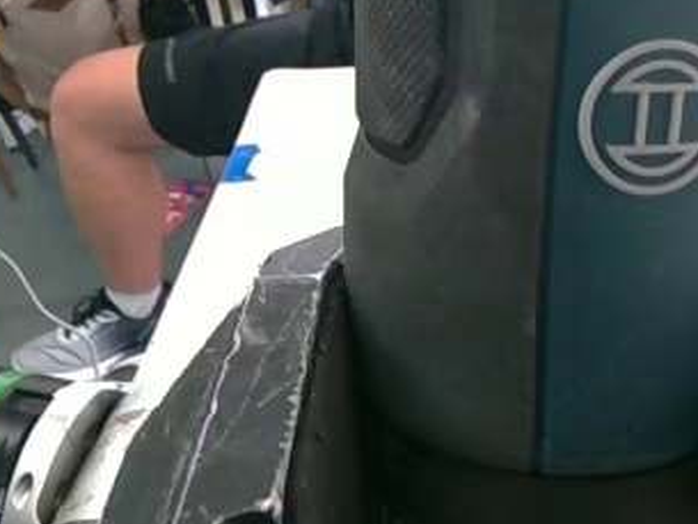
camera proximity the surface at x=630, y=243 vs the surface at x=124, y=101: The surface at x=630, y=243
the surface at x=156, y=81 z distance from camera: 120.4 centimeters
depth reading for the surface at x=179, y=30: 132.5 centimeters
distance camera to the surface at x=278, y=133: 56.9 centimeters
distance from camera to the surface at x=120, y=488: 6.6 centimeters
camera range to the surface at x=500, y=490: 7.5 centimeters
